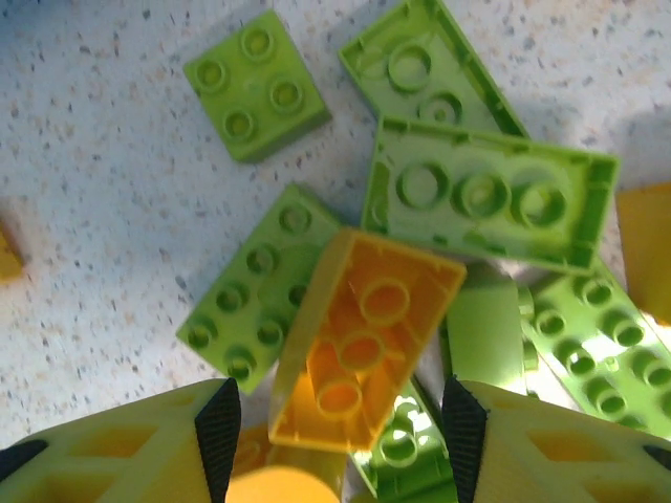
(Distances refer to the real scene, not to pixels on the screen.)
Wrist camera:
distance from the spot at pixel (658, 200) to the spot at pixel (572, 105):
3.8 centimeters
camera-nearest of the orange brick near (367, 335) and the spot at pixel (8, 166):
The orange brick near (367, 335)
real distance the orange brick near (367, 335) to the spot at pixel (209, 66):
8.8 centimeters
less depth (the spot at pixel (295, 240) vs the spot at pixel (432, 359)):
The spot at pixel (295, 240)
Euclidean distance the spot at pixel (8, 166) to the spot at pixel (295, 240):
11.6 centimeters
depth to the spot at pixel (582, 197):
11.0 centimeters
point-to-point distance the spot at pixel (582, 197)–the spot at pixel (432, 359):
7.0 centimeters
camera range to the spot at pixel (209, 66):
11.7 centimeters
